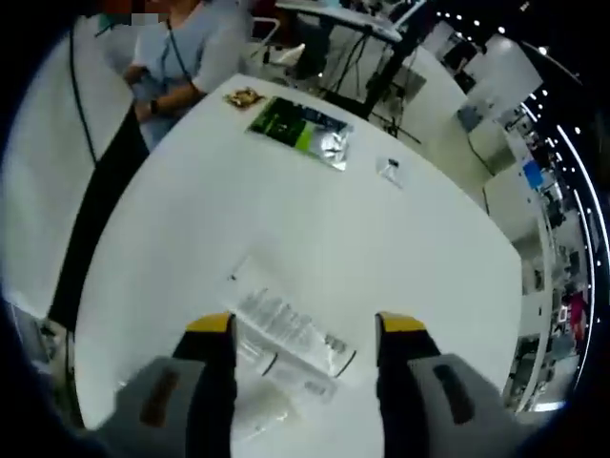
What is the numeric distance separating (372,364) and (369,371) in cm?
1.2

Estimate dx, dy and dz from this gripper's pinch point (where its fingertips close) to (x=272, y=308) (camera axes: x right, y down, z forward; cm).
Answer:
(-4.8, 3.3, 7.3)

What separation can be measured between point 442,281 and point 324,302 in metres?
0.222

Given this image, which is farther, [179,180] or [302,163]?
[302,163]

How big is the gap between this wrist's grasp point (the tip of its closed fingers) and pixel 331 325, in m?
0.104

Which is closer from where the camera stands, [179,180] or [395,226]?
[179,180]

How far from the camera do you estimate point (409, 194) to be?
0.315 metres

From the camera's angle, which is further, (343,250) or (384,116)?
(384,116)

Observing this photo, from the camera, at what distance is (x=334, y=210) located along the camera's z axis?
0.262 meters

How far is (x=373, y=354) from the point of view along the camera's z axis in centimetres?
20.9

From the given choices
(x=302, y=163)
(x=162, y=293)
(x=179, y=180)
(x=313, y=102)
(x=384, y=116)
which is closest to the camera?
(x=162, y=293)

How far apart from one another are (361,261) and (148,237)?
270 millimetres

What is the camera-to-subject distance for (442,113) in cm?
123.2

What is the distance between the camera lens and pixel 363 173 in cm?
29.9

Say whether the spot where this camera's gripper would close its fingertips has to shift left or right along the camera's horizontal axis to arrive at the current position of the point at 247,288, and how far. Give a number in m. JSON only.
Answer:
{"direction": "left", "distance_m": 0.075}

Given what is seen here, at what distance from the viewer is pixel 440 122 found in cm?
132.7

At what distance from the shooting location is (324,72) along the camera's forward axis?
137.1 cm

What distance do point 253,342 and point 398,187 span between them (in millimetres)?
314

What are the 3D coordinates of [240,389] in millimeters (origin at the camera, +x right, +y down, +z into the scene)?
(-73, 182, 158)

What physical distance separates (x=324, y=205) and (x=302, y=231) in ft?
0.157

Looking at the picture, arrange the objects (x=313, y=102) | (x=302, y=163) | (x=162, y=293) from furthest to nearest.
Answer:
(x=313, y=102) > (x=302, y=163) > (x=162, y=293)

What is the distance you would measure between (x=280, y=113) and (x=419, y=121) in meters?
1.753

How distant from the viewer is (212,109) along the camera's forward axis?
0.875 ft

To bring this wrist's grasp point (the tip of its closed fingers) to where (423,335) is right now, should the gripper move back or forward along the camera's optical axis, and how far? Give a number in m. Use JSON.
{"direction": "back", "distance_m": 0.058}

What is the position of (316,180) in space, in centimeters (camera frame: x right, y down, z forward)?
(1.4, -6.3, 27.0)

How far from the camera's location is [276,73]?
1404mm

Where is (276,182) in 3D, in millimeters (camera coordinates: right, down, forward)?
(-38, -57, 252)
